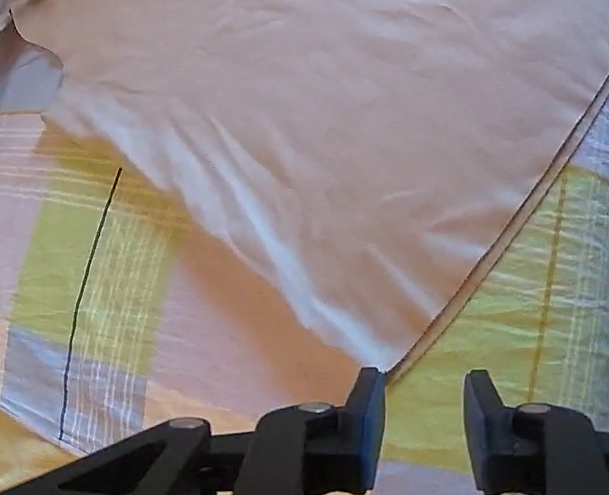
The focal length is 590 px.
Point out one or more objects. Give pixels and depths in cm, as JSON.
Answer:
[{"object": "shirt", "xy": [341, 52], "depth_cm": 35.6}, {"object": "checked quilt", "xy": [120, 257], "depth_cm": 37.8}]

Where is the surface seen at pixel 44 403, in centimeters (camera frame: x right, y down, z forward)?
(-18.6, 10.6, 37.9)

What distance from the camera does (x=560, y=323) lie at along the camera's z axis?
278 millimetres

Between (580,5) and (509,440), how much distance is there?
12.49 inches

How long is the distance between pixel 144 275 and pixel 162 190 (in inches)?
2.19

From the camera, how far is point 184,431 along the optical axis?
98 mm

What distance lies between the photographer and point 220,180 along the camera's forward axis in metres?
0.353

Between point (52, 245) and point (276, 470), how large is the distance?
0.375 meters

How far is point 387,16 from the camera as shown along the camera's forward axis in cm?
35.3

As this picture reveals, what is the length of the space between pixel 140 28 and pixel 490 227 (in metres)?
0.321

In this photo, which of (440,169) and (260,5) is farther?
(260,5)

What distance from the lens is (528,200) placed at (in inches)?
11.56

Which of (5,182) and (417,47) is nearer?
(417,47)

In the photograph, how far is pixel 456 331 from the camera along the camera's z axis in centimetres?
28.8

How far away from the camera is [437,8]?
0.343m

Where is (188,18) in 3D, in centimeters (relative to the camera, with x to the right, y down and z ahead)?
(-9.4, -17.1, 42.3)

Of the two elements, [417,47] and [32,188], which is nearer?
[417,47]

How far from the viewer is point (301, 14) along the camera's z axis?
379 millimetres
